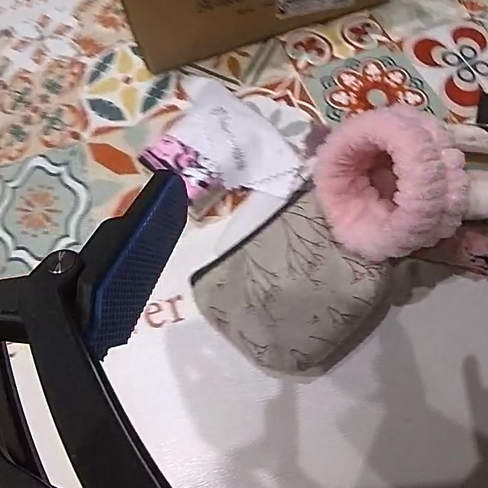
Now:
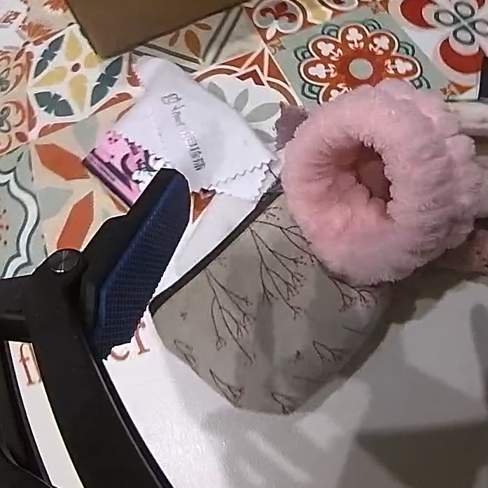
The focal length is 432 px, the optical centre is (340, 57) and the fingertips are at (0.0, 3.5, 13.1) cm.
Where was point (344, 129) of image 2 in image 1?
[364, 135]
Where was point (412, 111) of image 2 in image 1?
[416, 125]
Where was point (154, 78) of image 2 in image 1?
[201, 93]
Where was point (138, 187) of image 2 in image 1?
[188, 180]
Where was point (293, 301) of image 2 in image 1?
[314, 276]
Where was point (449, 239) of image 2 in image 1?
[441, 228]
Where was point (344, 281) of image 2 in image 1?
[355, 260]
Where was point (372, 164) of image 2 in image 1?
[383, 171]
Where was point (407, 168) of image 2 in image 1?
[410, 165]
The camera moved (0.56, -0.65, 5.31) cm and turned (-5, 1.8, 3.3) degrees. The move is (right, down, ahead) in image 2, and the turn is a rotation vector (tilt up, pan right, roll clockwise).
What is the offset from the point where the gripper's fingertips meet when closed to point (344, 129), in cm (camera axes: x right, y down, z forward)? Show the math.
Same point in image 1: (364, 135)
Lens distortion: small
Corrected for the turn = (364, 135) rotated by (5, -1.8, -3.3) degrees = (354, 95)
Shift in y = 95 − 129 = -34 px
Pixels from centre = 95 − 57 = 38 px
Depth = (focal length × move down − pixels from centre × move ahead) ÷ shift = (432 × (-0.65) − 38 × 5.31) ÷ (-34) = (-280.8 − 201.78) ÷ (-34) = -482.58 ÷ (-34) = 14.2 cm
Right of the camera = (x − centre x) × depth ÷ focal length = (344 − 340) × 14.2 ÷ 432 = 0.1 cm
Down from the camera = (y − centre y) × depth ÷ focal length = (129 − 57) × 14.2 ÷ 432 = 2.4 cm
Offset = (right, down, depth) − fingertips = (0.1, 2.4, 14.2) − (0.0, 3.5, 13.1) = (0.1, -1.1, 1.1) cm
If I closed now, would that point be between the fingertips? maybe
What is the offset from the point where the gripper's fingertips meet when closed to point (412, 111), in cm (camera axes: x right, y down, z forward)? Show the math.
Same point in image 1: (416, 125)
Lens distortion: small
Corrected for the turn = (416, 125) rotated by (5, -1.8, -3.3) degrees = (404, 83)
Shift in y = 83 − 111 = -28 px
Pixels from centre = 83 − 57 = 26 px
Depth = (focal length × move down − pixels from centre × move ahead) ÷ shift = (432 × (-0.65) − 26 × 5.31) ÷ (-28) = (-280.8 − 138.06) ÷ (-28) = -418.86 ÷ (-28) = 15.0 cm
Right of the camera = (x − centre x) × depth ÷ focal length = (412 − 340) × 15.0 ÷ 432 = 2.5 cm
Down from the camera = (y − centre y) × depth ÷ focal length = (111 − 57) × 15.0 ÷ 432 = 1.9 cm
Offset = (right, down, depth) − fingertips = (2.5, 1.9, 15.0) − (0.0, 3.5, 13.1) = (2.5, -1.6, 1.9) cm
If I closed now, would that point be between the fingertips? no
